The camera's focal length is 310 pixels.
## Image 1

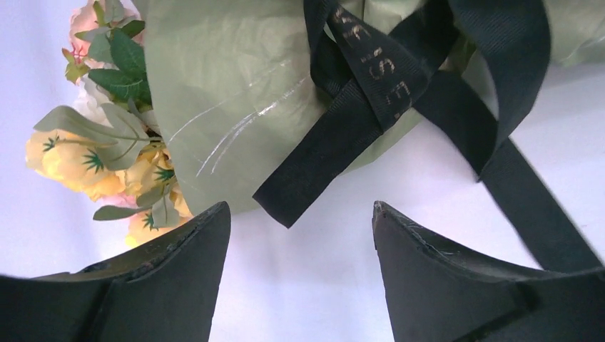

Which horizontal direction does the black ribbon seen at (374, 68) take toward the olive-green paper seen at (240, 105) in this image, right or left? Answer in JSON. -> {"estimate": "left"}
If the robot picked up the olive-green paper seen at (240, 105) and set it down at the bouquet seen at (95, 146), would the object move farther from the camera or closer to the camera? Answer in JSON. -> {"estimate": "farther"}
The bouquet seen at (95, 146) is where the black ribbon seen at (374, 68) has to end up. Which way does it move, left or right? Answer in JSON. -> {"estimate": "left"}
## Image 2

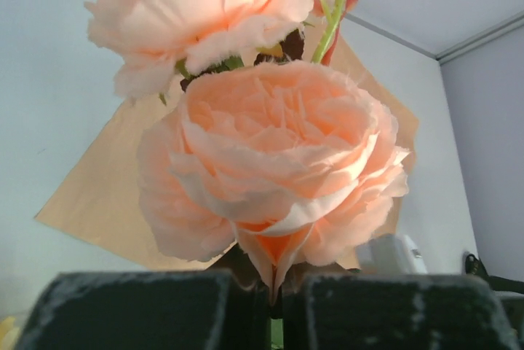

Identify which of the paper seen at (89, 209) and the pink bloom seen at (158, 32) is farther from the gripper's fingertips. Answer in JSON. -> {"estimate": "paper"}
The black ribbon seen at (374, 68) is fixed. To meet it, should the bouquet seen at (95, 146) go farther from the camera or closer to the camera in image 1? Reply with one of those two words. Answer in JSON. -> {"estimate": "closer"}
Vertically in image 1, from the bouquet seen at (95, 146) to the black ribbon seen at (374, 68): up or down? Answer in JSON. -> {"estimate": "up"}
